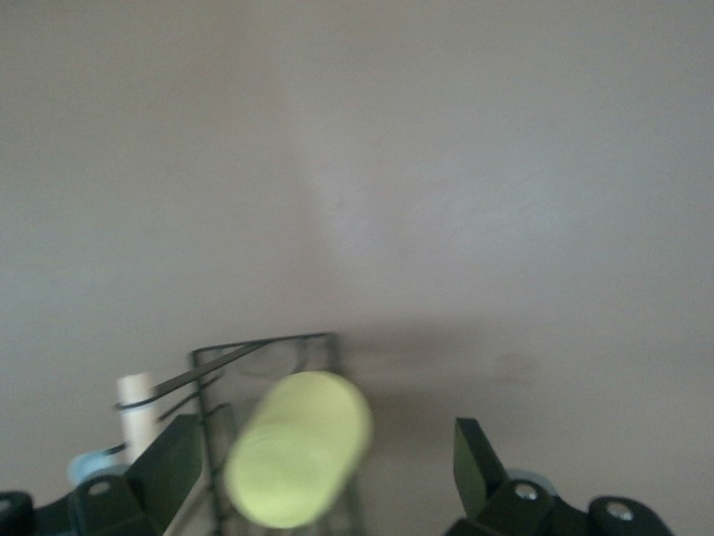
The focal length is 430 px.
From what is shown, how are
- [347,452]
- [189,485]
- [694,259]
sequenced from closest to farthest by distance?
[189,485]
[347,452]
[694,259]

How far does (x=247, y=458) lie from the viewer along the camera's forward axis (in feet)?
0.682

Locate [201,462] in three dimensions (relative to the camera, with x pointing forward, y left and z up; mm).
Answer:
(150, 56, -68)

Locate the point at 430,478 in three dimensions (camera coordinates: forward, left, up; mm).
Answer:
(365, -60, -177)

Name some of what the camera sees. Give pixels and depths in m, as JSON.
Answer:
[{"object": "yellow cup", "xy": [299, 447], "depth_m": 0.206}]

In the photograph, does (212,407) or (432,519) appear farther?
(212,407)

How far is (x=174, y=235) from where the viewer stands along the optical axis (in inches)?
15.77

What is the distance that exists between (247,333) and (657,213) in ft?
1.160

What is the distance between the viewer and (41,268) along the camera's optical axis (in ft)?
1.391

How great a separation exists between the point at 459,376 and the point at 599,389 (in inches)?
4.35

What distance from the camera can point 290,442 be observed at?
0.207 m

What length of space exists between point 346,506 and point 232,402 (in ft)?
0.448

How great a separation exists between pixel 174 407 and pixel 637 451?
1.290 ft

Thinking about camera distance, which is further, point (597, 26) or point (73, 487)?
point (73, 487)

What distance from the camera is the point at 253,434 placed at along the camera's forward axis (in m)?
0.213

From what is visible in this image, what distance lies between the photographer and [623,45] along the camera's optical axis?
336 millimetres

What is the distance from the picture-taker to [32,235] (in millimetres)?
425

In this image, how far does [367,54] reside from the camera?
1.211 ft
